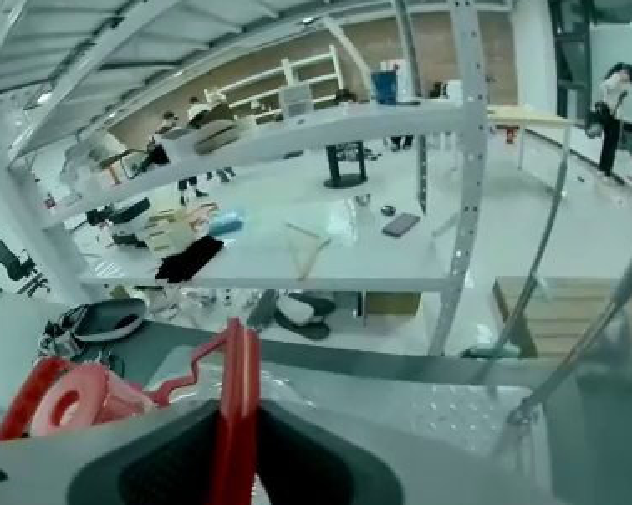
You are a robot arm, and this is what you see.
<question>Pick the farther one: the surface at (397, 388) or the surface at (286, 330).</question>
<answer>surface at (286, 330)</answer>
<question>Pick the farther one: the surface at (47, 226) or the surface at (438, 159).</question>
<answer>surface at (438, 159)</answer>
<question>Pick the farther one: the surface at (109, 350) or the surface at (82, 204).</question>
<answer>surface at (109, 350)</answer>
<question>camera to the surface at (248, 238) distance pls
(in mm) Just the number.</question>
<answer>1063</answer>
<question>If you measured straight from the surface at (109, 350) to the surface at (82, 204) with a ruler, what would you get? (in mm) Just the number.</question>
<answer>764</answer>
<question>Give me the direct distance from the surface at (47, 226) to the surface at (397, 388). (in mm) Just the number.</question>
<answer>1781</answer>
